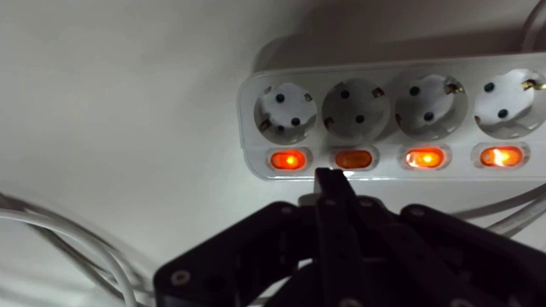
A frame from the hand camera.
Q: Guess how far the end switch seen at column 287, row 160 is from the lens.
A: 8.0 in
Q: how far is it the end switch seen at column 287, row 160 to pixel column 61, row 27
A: 7.5 in
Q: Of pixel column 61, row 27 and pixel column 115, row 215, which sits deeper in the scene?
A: Pixel column 115, row 215
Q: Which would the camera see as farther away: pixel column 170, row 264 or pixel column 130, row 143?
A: Pixel column 130, row 143
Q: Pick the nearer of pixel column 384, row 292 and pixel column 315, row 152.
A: Pixel column 384, row 292
